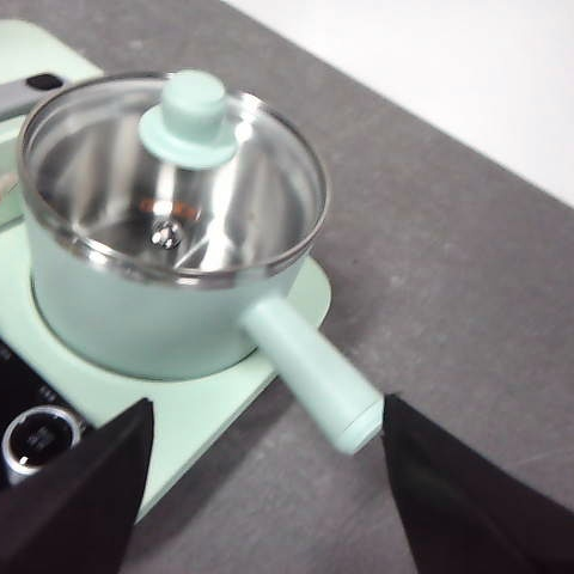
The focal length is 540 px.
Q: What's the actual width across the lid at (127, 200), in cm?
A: 9.8 cm
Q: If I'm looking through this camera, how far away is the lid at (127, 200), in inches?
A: 12.3 in
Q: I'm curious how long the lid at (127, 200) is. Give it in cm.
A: 15.2 cm
